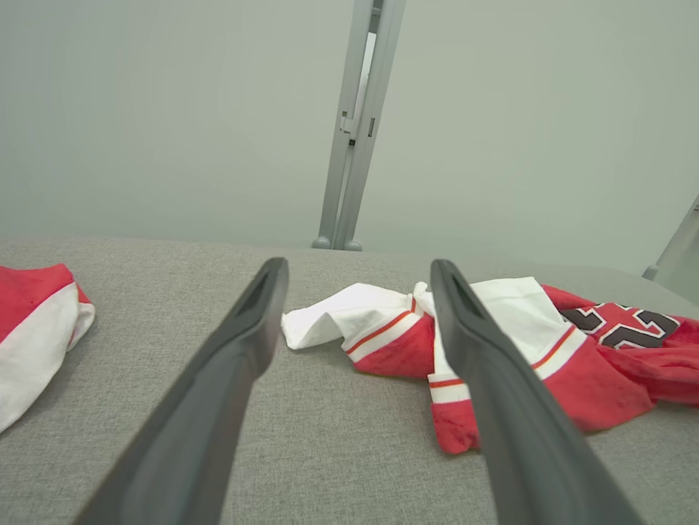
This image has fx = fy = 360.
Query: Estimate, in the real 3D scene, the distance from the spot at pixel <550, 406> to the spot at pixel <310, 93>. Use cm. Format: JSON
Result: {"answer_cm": 66.1}
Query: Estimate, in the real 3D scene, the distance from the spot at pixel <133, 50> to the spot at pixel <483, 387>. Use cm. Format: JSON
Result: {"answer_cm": 69.6}
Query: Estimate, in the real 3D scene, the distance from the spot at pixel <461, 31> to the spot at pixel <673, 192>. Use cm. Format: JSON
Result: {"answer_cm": 74.2}
